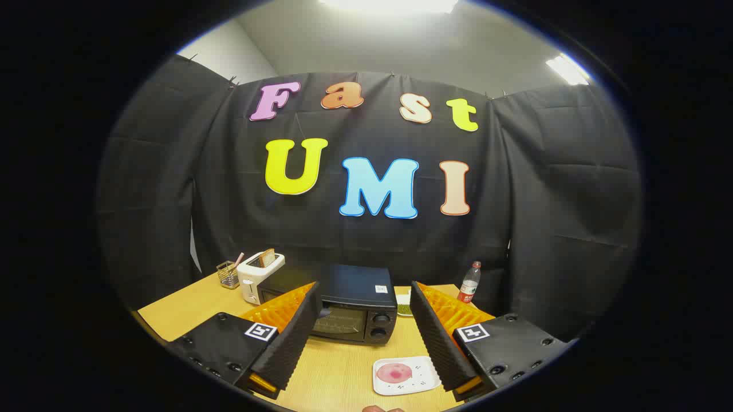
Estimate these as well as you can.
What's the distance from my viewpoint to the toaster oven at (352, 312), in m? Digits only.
0.345

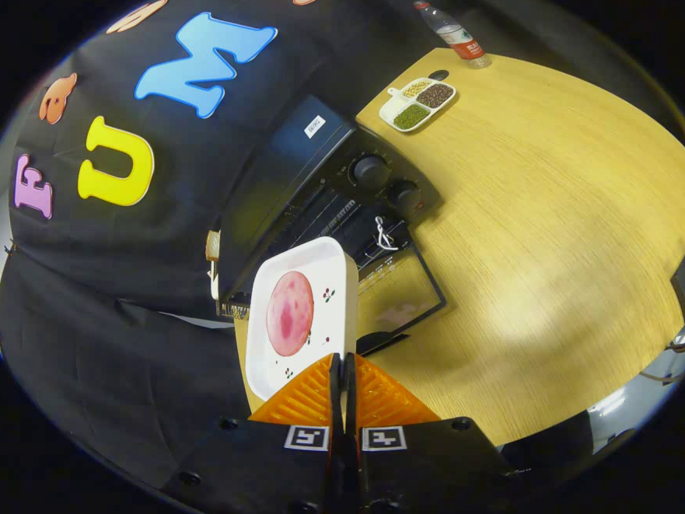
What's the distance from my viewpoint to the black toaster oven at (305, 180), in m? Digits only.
0.243

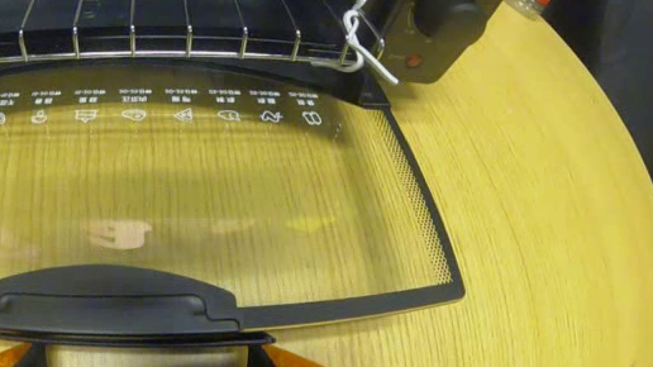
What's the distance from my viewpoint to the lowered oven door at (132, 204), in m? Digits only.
0.170

